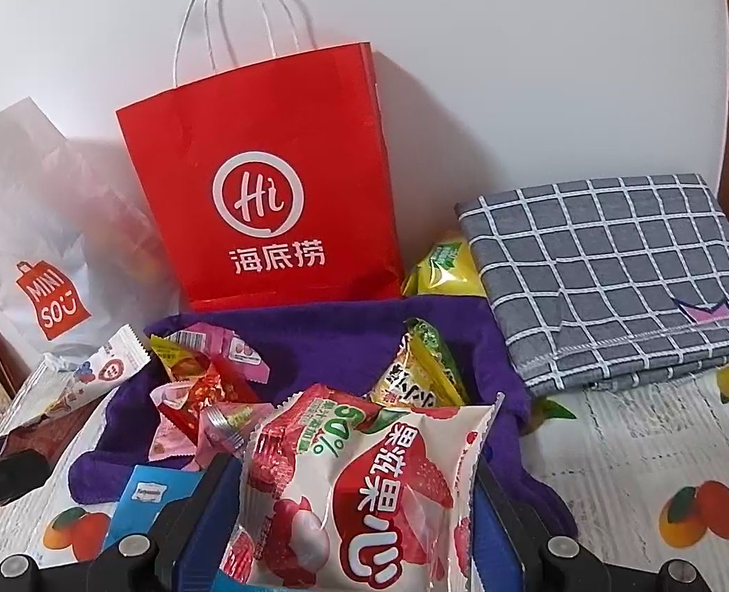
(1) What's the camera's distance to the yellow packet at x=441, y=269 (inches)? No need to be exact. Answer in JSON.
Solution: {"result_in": 17}
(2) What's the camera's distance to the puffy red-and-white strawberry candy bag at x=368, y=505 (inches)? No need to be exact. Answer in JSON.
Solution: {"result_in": 4}
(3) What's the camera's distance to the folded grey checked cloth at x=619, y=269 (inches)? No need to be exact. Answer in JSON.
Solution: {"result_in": 15}
